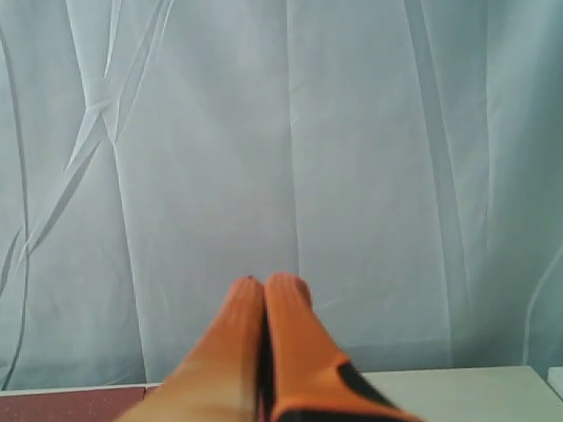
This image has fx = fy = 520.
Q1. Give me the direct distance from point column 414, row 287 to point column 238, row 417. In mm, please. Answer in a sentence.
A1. The direct distance between point column 414, row 287 and point column 238, row 417 works out to 742 mm.

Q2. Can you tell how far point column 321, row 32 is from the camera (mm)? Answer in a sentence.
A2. The range from the camera to point column 321, row 32 is 665 mm.

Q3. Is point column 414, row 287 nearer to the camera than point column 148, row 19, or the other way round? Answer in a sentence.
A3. The nearer to the camera, of point column 148, row 19 and point column 414, row 287, is point column 148, row 19.

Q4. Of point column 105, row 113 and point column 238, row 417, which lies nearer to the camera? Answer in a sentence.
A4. Between point column 105, row 113 and point column 238, row 417, the one closer to the camera is point column 238, row 417.

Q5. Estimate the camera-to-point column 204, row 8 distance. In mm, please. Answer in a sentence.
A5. The distance between the lens and point column 204, row 8 is 654 mm.

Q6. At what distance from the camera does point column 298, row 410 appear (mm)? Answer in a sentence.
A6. From the lens, point column 298, row 410 is about 69 mm away.

